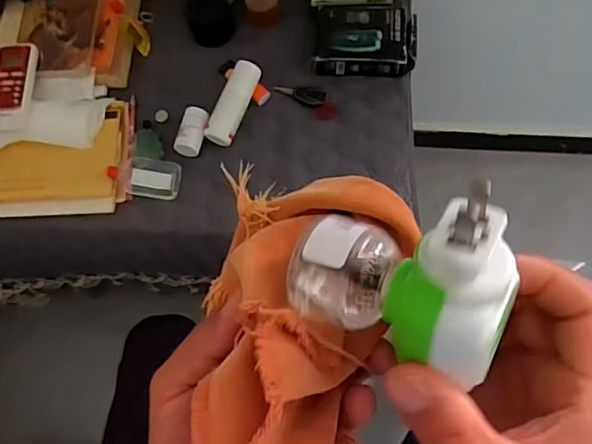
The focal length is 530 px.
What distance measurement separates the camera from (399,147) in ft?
2.313

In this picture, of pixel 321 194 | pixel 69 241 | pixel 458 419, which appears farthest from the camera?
pixel 69 241

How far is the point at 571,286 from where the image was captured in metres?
0.213

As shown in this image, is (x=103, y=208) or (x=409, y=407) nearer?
(x=409, y=407)

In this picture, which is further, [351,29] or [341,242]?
[351,29]

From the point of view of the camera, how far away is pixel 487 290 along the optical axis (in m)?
0.178

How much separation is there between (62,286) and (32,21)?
486 mm

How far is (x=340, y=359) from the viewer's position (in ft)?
0.742

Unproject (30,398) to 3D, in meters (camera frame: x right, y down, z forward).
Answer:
(-0.604, 0.403, 1.199)

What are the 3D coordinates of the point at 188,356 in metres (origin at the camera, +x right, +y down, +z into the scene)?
(-0.051, 0.064, 0.252)

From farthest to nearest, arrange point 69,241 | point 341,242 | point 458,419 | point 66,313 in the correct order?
point 66,313, point 69,241, point 341,242, point 458,419

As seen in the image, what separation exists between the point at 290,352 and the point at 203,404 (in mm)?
45

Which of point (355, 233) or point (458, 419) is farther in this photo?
point (355, 233)

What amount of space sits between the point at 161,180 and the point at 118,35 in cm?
23.1

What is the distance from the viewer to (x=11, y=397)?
46.33 inches

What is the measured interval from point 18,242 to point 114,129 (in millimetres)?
216

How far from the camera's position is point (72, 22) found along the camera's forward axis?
75.0 cm

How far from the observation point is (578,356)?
209mm

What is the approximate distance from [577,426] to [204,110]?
600 millimetres

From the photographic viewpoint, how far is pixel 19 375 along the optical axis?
3.898 ft

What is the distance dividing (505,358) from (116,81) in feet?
2.157

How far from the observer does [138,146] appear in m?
0.711

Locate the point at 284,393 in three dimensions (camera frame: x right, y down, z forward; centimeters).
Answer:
(-0.4, 6.5, 20.1)
